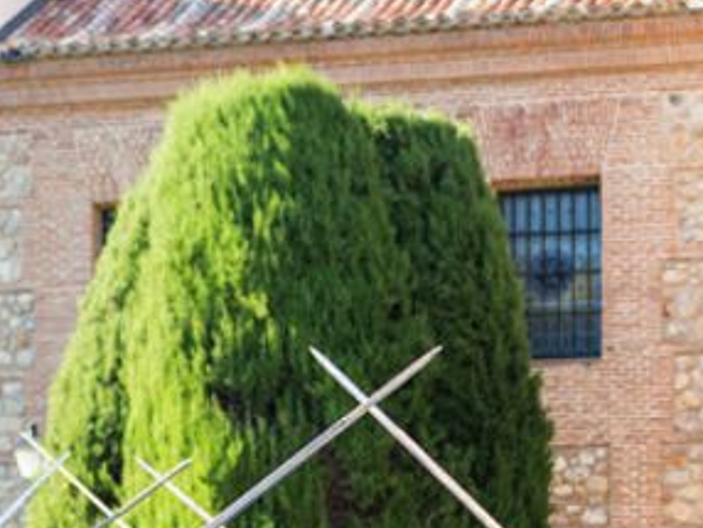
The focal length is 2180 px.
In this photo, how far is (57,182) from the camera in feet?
66.6

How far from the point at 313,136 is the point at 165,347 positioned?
5.91ft

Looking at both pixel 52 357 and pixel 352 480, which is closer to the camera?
pixel 352 480

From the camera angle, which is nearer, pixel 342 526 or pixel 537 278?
pixel 342 526

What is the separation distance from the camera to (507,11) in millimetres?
18857

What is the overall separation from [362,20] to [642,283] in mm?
3452

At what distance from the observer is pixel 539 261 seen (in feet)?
62.8

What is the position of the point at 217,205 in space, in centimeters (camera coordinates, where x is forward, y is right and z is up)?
(1501, -92, 41)

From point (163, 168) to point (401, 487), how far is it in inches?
114

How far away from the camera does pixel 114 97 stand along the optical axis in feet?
66.1

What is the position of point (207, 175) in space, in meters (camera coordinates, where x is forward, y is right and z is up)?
(15.11, -0.99, 0.61)

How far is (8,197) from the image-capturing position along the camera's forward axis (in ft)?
67.1

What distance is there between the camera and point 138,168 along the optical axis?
2004 centimetres

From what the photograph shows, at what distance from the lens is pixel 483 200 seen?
15.9 metres

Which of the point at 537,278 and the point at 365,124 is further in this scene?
the point at 537,278

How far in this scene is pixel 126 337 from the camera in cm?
1536

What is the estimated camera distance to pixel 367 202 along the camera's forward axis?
15155mm

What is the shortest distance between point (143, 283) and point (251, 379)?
52.2 inches

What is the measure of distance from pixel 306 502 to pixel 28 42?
7.75 meters

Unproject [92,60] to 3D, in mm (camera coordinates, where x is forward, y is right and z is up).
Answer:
(20093, -2377, 1873)

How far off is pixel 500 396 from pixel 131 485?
2.68 metres
